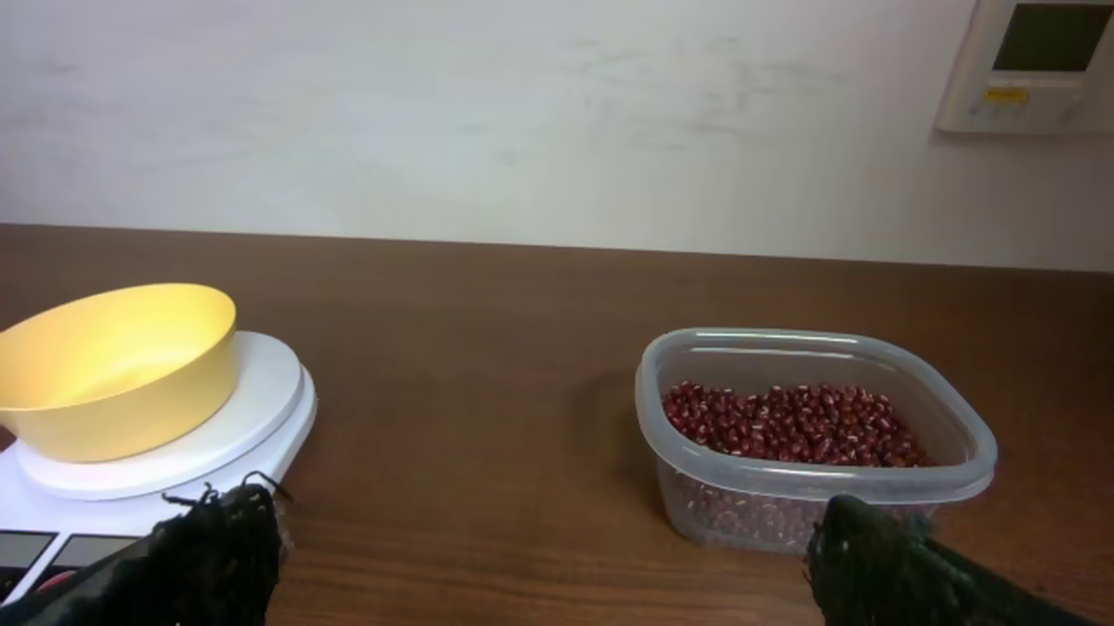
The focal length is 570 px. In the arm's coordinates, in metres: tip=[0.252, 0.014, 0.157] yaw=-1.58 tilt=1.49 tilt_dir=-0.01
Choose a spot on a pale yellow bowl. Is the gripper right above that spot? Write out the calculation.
Pale yellow bowl: pixel (117, 362)
Spot straight below the gripper: below the picture
Error right in the picture ≈ -0.265 m
Error up in the picture ≈ 0.213 m
Picture right, in the arm's axes = (cos(yaw), sin(yaw)) = (cos(-1.58), sin(-1.58)) = (-0.009, -1.000)
Picture up, in the arm's axes = (-sin(yaw), cos(yaw)) = (1.000, -0.009)
Move = error right × picture right + error up × picture up = -0.265 × (-0.009, -1.000) + 0.213 × (1.000, -0.009) = (0.215, 0.263) m
Goal = tip + move = (0.252, 0.014) + (0.215, 0.263) = (0.467, 0.277) m
Distance to move = √(0.215² + 0.263²) = 0.340 m
Lined up (within 0.02 m)? 0.340 ≥ 0.02, so no
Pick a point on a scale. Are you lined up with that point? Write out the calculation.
Scale: pixel (79, 506)
Spot straight below the gripper: below the picture
Error right in the picture ≈ -0.231 m
Error up in the picture ≈ 0.124 m
Picture right, in the arm's axes = (cos(yaw), sin(yaw)) = (cos(-1.58), sin(-1.58)) = (-0.009, -1.000)
Picture up, in the arm's axes = (-sin(yaw), cos(yaw)) = (1.000, -0.009)
Move = error right × picture right + error up × picture up = -0.231 × (-0.009, -1.000) + 0.124 × (1.000, -0.009) = (0.126, 0.230) m
Goal = tip + move = (0.252, 0.014) + (0.126, 0.230) = (0.378, 0.244) m
Distance to move = √(0.126² + 0.230²) = 0.262 m
Lined up (within 0.02 m)? 0.262 ≥ 0.02, so no
